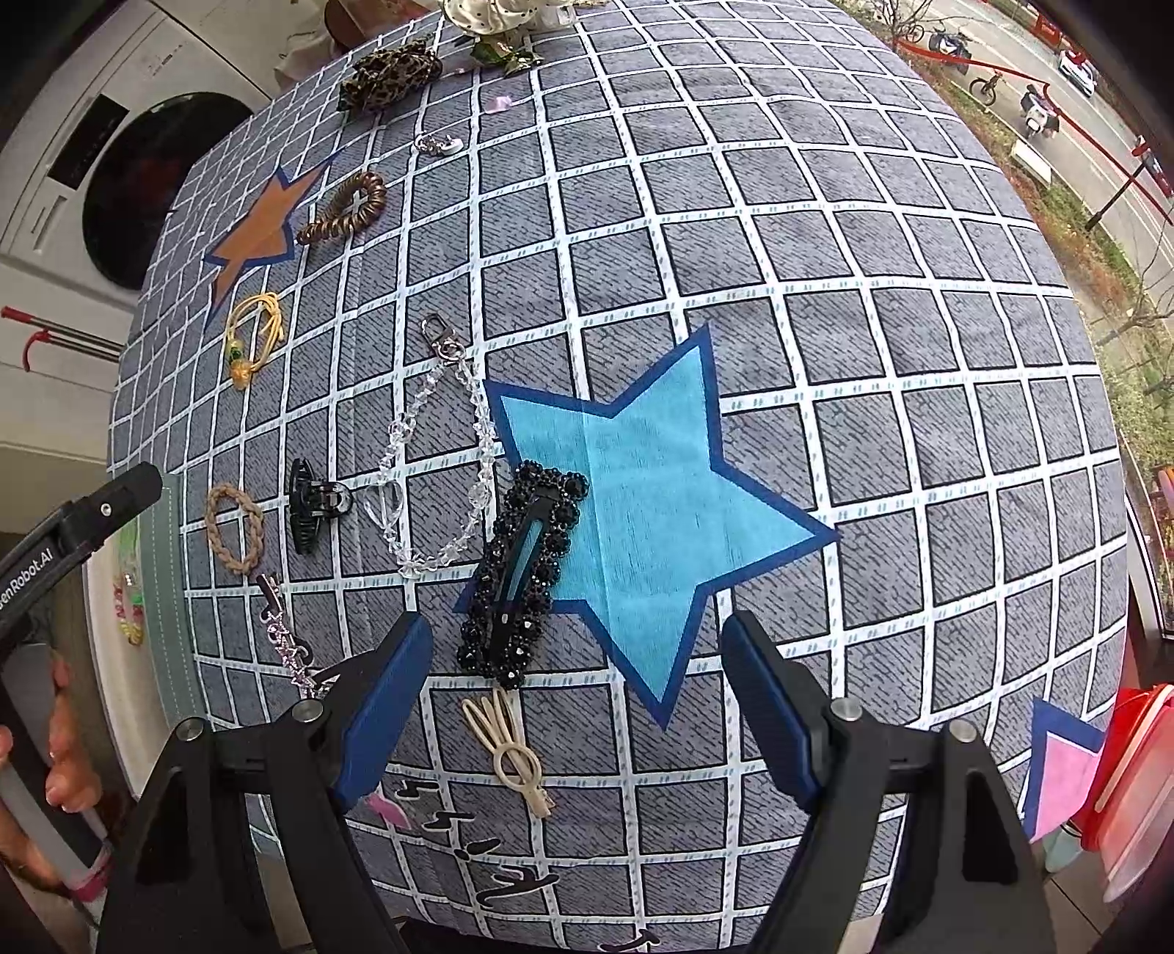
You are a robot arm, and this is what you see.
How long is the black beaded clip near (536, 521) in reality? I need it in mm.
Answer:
79 mm
